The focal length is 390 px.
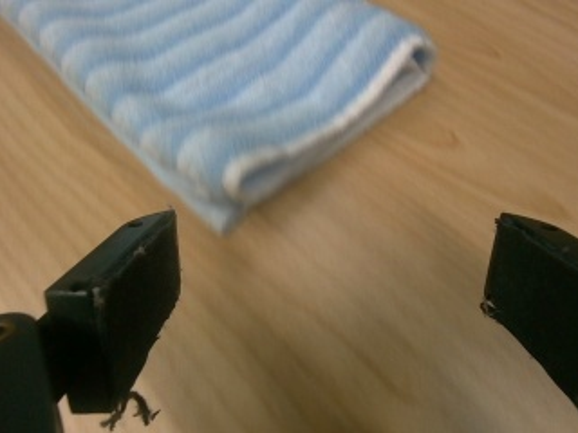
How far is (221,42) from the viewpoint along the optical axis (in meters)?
0.18

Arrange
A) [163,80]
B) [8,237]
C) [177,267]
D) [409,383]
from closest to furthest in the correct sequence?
[177,267], [409,383], [8,237], [163,80]

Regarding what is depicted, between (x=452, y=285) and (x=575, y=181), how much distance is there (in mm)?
75

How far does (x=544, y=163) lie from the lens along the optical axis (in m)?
0.16

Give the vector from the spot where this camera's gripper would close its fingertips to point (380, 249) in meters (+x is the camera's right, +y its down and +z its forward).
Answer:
(0.023, 0.006, 0.031)

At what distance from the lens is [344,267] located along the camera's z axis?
0.458 feet

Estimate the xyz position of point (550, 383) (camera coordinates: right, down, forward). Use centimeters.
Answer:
(8.2, 5.2, 12.1)

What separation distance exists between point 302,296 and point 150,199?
70 millimetres

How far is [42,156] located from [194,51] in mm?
79

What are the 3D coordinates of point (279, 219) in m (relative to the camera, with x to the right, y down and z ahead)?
(-0.004, 0.001, 0.149)

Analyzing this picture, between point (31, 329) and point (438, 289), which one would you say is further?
point (438, 289)

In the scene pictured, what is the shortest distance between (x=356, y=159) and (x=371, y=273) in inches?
1.97

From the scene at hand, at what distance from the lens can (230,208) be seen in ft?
0.48

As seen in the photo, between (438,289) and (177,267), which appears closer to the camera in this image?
(177,267)

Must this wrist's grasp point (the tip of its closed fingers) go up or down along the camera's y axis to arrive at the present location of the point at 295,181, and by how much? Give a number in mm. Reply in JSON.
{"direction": "up", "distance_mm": 21}

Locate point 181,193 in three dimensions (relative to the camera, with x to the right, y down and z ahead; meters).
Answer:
(-0.041, -0.009, 0.152)

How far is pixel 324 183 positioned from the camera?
157 mm

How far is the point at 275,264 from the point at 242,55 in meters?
0.10

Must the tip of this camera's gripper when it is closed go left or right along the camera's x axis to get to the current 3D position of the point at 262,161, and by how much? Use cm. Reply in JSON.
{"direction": "left", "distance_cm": 2.0}

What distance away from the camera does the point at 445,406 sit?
118 mm

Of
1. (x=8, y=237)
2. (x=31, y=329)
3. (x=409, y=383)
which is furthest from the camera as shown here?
(x=8, y=237)

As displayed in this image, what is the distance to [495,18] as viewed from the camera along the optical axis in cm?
21.0

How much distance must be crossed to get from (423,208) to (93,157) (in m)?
0.14

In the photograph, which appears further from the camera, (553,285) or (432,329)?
(432,329)

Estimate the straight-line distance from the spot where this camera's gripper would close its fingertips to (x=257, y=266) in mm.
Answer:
37

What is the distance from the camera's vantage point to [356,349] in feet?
0.41

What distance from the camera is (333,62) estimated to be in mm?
168
